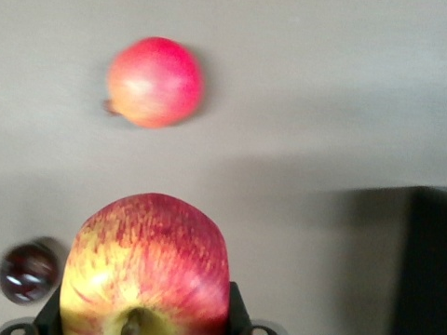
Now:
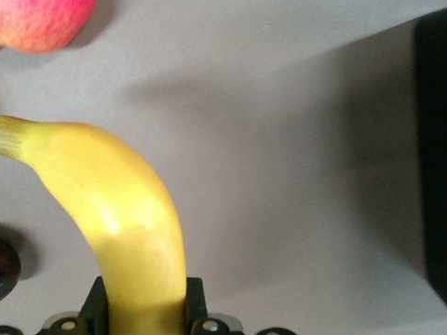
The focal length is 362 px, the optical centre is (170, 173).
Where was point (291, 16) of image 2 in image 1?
[330, 151]
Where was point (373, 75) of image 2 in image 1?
[378, 209]
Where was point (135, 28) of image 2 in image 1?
[214, 125]
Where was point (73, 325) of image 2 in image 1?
on the gripper
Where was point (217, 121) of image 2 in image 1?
[254, 209]
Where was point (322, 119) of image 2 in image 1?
[333, 230]
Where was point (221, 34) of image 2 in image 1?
[275, 148]
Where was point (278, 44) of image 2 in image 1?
[315, 167]
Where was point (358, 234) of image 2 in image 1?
[337, 326]
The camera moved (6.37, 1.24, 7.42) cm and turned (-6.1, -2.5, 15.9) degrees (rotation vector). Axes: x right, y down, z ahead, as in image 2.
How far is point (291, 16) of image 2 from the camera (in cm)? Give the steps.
In image 1: (330, 151)
Lens distortion: small
With the camera's turn undone = (330, 151) rotated by (6.1, 2.5, -15.9) degrees = (334, 64)
Disparity in y = 64 - 16 = 48 px
Pixels from centre = 64 - 173 = -109 px
Depth = (focal length × move down - pixels from centre × move ahead) / disparity = (362 × 1.24 - (-109) × 7.42) / 48 = (448.88 - (-808.78)) / 48 = 1257.66 / 48 = 26.2 cm
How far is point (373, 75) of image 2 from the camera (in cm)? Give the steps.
In image 1: (378, 209)
Lens distortion: small
With the camera's turn undone = (378, 209) rotated by (6.1, 2.5, -15.9) degrees = (397, 109)
Disparity in y = 109 - 75 = 34 px
Pixels from centre = 109 - 173 = -64 px
Depth = (focal length × move down - pixels from centre × move ahead) / disparity = (362 × 1.24 - (-64) × 7.42) / 34 = (448.88 - (-474.88)) / 34 = 923.76 / 34 = 27.2 cm
